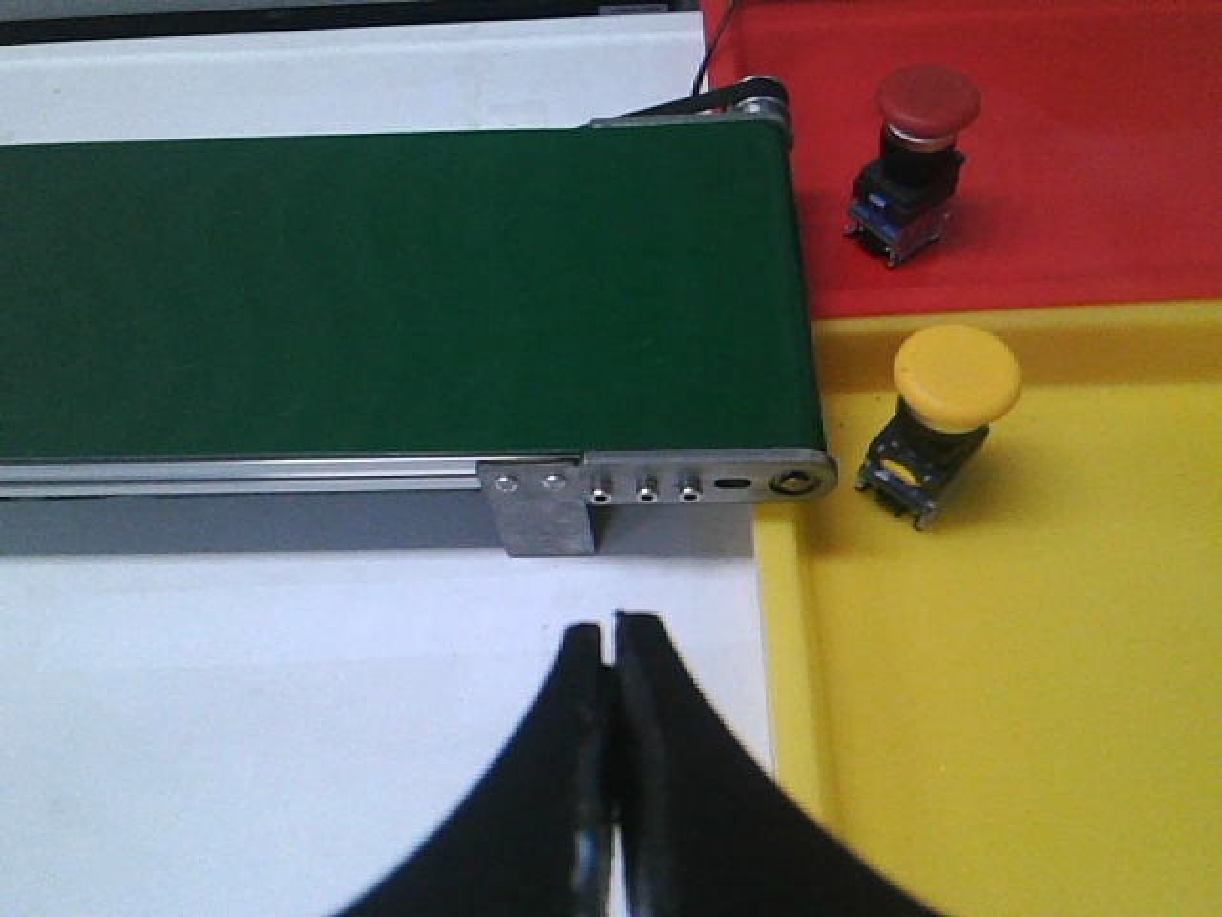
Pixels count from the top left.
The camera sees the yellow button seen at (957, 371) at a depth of 0.295m.
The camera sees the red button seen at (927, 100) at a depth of 0.360m.
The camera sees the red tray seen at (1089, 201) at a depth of 0.432m.
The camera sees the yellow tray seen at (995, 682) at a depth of 0.319m.
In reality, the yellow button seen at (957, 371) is 0.037m wide.
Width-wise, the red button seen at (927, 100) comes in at 0.037m.
